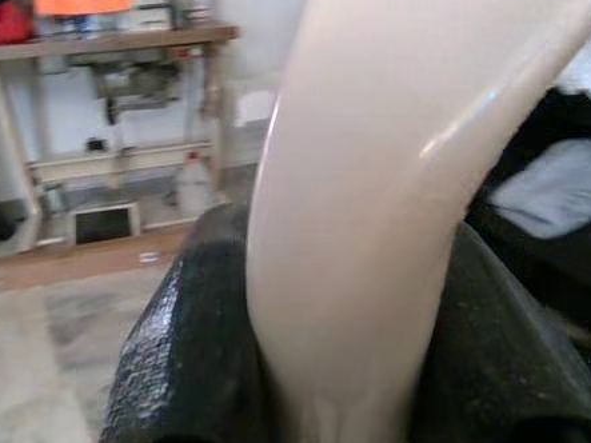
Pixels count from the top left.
[request] distance from the surface at (567, 223) to the surface at (415, 422), in meters? No need to be exact. Leave out the unit.
[reply] 0.91
[request] Say whether the surface at (362, 426) is located less than 0.14 metres from the camera that shot this. True or false?
[reply] true
[request] Which of the surface at (310, 375) or the surface at (551, 204) is the shorter distance from the camera?
[reply] surface at (310, 375)
[request] How much extra distance from the camera does the surface at (568, 252) have compared with the surface at (415, 422), in meters? No need to be exact. Leave out the unit.
[reply] 0.83
[request] How far off is the surface at (406, 366) from whoever took this picture, in meters? No need to be exact. Leave out the unit.
[reply] 0.07
[request] What depth does the camera see the surface at (567, 223) at, in meters? No need to be exact. Leave out the unit.
[reply] 0.89
[request] If you stretched a string from the surface at (310, 375) straight to the surface at (568, 252), how long would it be, in meters? No need to be exact. Leave out the unit.
[reply] 0.94
